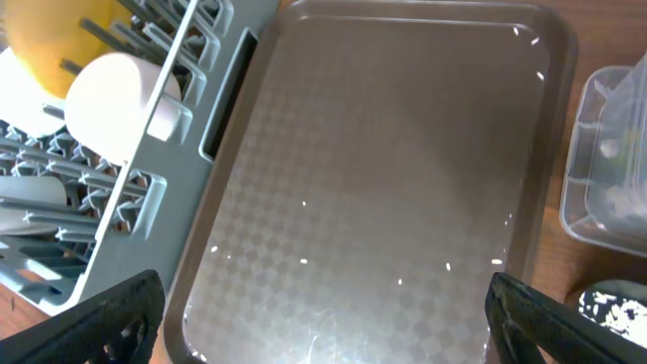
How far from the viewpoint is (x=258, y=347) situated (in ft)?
0.985

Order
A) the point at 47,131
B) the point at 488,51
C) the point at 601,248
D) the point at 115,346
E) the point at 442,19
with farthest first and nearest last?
the point at 47,131
the point at 442,19
the point at 488,51
the point at 601,248
the point at 115,346

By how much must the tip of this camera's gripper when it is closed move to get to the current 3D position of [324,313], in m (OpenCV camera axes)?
(0.003, 0.082, 0.193)

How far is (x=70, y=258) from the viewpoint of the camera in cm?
37.9

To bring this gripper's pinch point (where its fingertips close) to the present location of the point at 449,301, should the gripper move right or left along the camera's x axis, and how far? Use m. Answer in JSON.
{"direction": "right", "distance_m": 0.102}

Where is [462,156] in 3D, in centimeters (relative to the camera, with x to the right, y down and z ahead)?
(12.2, -2.1, 28.1)

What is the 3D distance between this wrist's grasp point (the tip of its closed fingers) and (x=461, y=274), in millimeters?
204

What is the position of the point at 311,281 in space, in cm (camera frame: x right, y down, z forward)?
(-0.8, 9.2, 29.8)

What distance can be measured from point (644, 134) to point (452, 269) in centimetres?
14.7

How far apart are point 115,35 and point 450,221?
417 millimetres

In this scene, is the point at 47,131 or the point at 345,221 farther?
the point at 47,131

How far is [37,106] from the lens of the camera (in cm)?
36.8

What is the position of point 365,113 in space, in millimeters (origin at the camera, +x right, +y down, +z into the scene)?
(44, -65, 320)

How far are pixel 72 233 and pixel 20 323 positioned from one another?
0.231 meters

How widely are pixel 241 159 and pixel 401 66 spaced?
0.626ft

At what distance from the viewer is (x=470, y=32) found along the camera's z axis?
12.03 inches

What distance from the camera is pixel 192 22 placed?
303 millimetres

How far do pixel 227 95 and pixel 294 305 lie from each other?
0.747ft

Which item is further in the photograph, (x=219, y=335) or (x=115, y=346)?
(x=219, y=335)

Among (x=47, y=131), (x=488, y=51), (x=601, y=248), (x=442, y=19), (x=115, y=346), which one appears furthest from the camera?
(x=47, y=131)

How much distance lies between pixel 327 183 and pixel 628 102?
228 millimetres

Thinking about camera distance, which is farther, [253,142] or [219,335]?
[253,142]

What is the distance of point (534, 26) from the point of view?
285 millimetres

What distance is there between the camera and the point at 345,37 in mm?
349

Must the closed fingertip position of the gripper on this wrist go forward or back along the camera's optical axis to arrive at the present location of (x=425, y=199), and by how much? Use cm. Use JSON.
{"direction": "forward", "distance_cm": 18.8}

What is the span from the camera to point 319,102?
13.39 inches

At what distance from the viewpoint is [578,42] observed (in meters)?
0.268
